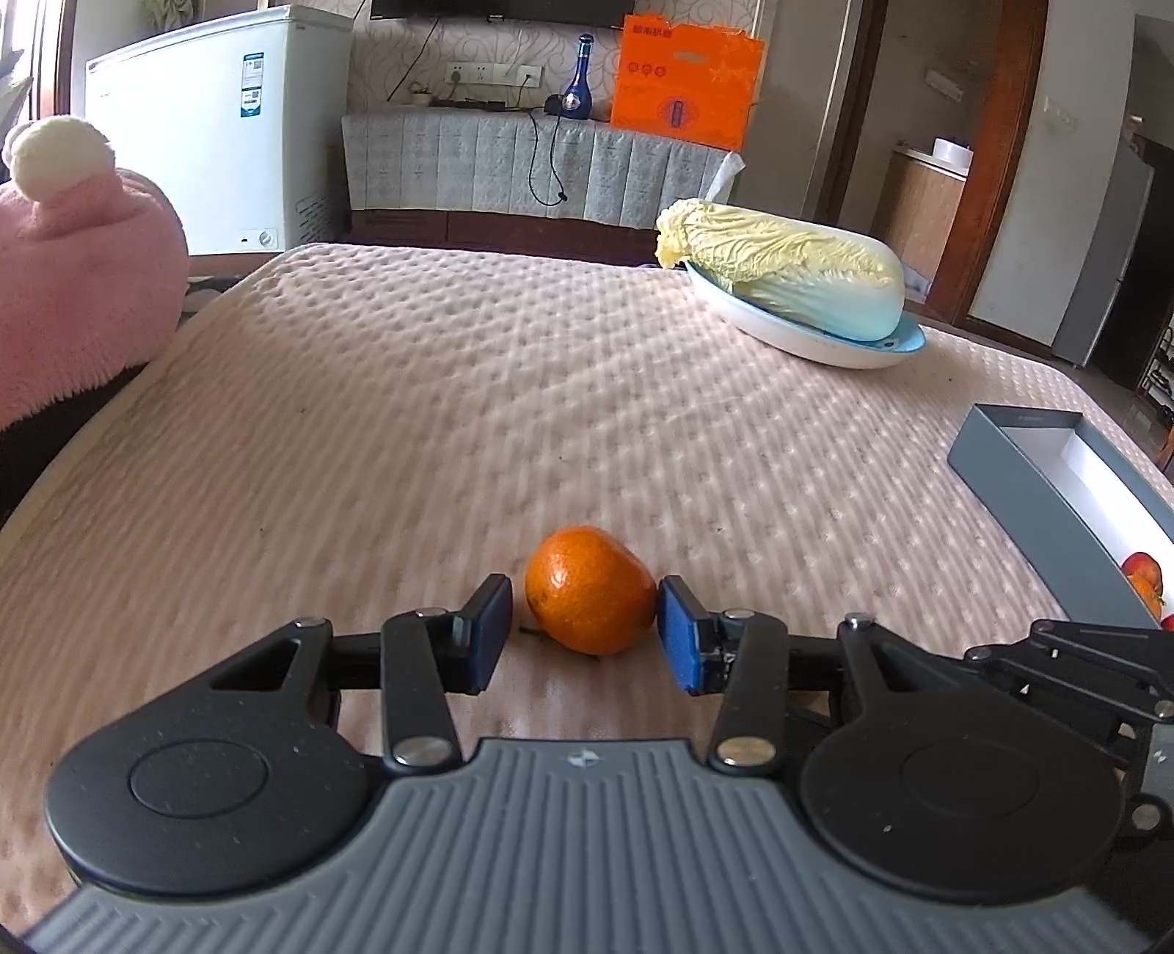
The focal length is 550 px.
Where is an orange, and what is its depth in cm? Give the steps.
Location: (588, 591)
Edges: (539, 547), (639, 637)
Apparent size = √((639 - 539)² + (637 - 547)²) = 135 px
Physical size ≈ 3.8 cm
Depth = focal length × physical size / apparent size = 550 × 3.8 / 135 = 15.5 cm
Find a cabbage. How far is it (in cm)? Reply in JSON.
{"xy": [829, 279], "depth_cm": 35.4}
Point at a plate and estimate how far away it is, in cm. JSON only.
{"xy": [797, 339], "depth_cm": 33.1}
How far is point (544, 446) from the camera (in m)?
0.239
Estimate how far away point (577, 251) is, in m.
1.631
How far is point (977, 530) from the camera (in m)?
0.236
